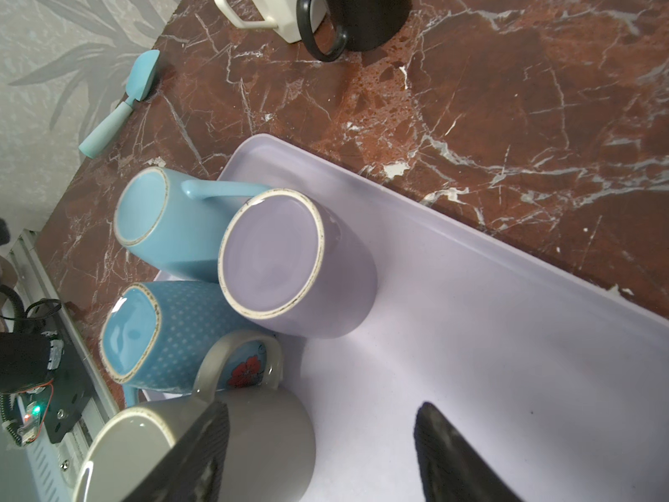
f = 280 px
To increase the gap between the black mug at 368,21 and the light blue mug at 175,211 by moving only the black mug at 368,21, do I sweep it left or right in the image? Right
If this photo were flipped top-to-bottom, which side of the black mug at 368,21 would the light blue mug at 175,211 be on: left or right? Left
